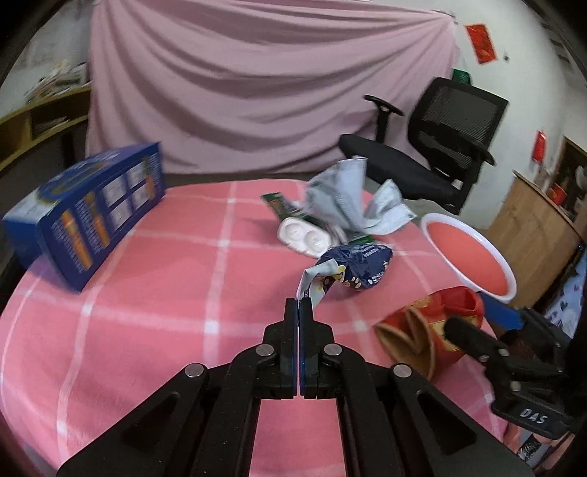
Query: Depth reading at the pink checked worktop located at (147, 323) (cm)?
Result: The pink checked worktop located at (147, 323) has a depth from the camera of 12.8 centimetres.
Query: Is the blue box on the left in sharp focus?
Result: No, the blue box looks blurry.
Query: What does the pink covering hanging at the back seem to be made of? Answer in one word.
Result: Fabric
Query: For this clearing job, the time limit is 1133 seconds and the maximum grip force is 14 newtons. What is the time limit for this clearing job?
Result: The time limit is 1133 seconds.
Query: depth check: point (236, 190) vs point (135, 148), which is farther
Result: Between point (135, 148) and point (236, 190), the one that lies farther from the camera is point (236, 190).
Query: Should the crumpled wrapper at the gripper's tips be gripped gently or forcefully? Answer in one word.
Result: Gently
